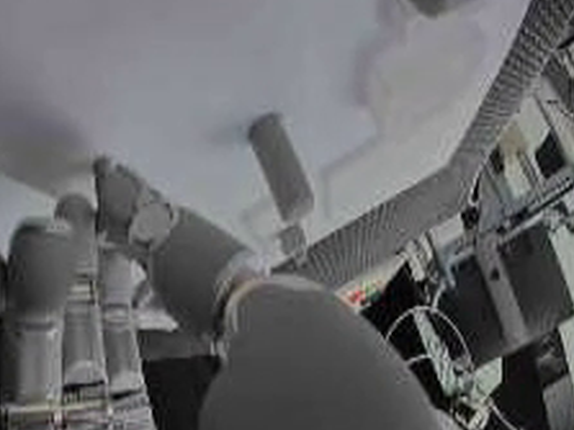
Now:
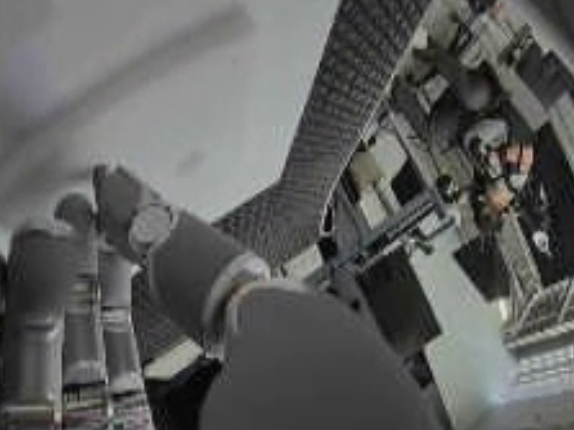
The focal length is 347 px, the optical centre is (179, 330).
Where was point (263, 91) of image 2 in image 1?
[450, 123]
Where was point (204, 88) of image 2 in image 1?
[427, 128]
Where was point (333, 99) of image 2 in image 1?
[486, 116]
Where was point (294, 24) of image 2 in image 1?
[470, 94]
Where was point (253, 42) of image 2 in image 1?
[451, 106]
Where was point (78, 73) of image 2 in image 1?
[386, 126]
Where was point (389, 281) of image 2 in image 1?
[530, 255]
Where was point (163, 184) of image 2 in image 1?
[393, 170]
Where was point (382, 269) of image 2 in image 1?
[523, 241]
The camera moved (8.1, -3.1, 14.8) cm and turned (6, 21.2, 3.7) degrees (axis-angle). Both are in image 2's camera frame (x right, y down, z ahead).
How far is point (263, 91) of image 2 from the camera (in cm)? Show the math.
In image 1: (450, 123)
Lens distortion: too large to triangulate
Estimated depth ≈ 14.8 cm
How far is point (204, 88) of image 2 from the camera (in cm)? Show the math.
In image 1: (427, 128)
Lens distortion: too large to triangulate
Estimated depth ≈ 12.3 cm
